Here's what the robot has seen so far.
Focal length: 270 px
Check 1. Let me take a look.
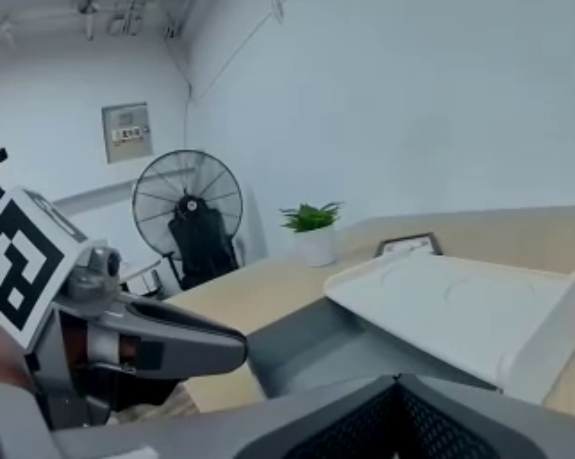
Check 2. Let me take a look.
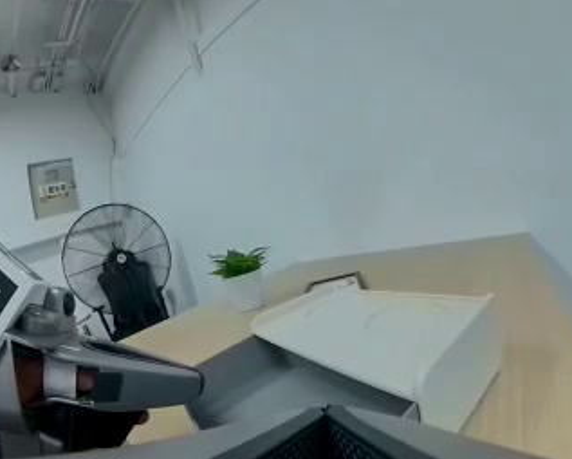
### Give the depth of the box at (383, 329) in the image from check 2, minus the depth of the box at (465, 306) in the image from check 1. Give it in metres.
0.042 m

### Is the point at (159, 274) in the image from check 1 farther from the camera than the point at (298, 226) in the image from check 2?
Yes

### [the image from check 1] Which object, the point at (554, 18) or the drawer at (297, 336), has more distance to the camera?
The point at (554, 18)

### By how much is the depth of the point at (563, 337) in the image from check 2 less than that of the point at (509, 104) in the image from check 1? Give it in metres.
0.438 m

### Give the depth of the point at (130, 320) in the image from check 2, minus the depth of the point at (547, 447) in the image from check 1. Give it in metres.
2.163 m

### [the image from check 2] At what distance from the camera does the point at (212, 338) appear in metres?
0.541 m

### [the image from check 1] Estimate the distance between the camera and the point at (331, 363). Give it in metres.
0.277 m

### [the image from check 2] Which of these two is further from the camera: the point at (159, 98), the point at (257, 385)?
The point at (159, 98)

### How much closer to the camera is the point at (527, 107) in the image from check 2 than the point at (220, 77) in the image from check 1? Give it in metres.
1.644 m

